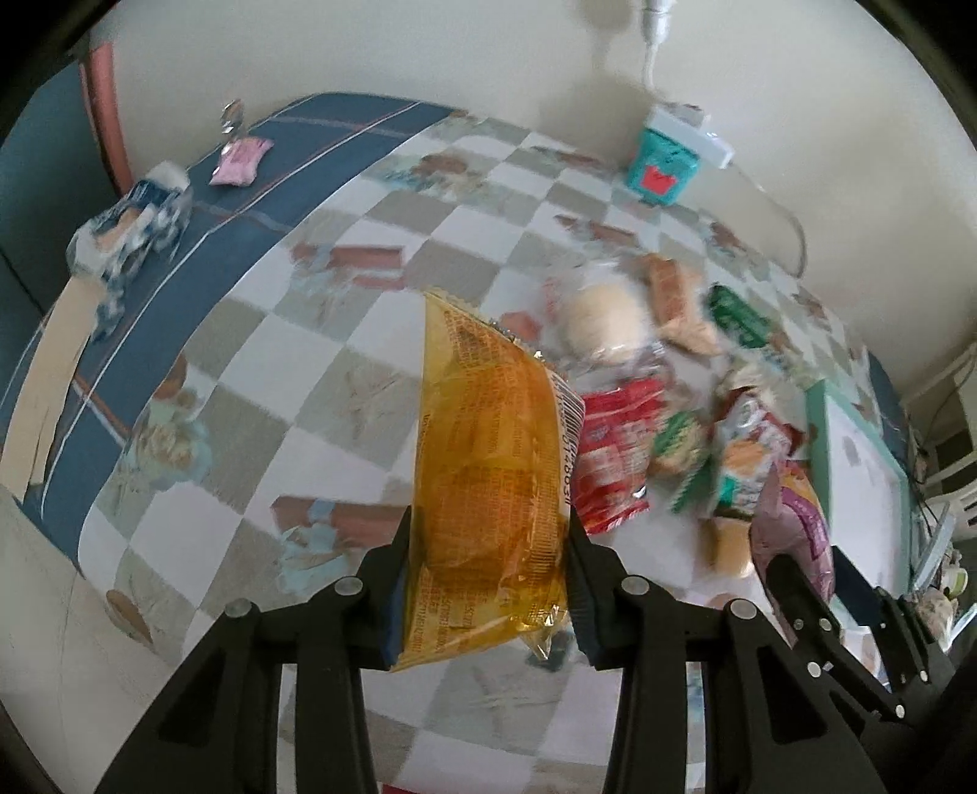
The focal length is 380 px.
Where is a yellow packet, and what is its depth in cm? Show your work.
Pixel: (500, 420)
Edge pixels: (414, 480), (569, 493)
Size in pixels = sqrt((569 - 414)**2 + (493 - 480)**2) = 156 px
Real size ~ 4.2 cm
Depth = focal length * real size / size in pixels = 380 * 4.2 / 156 = 10.2 cm
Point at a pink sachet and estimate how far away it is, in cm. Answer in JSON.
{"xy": [239, 161], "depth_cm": 25.9}
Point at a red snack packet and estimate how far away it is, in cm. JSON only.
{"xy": [622, 473], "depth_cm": 17.6}
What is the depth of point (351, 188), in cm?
29.7
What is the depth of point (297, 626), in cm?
6.5
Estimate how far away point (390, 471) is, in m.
0.200
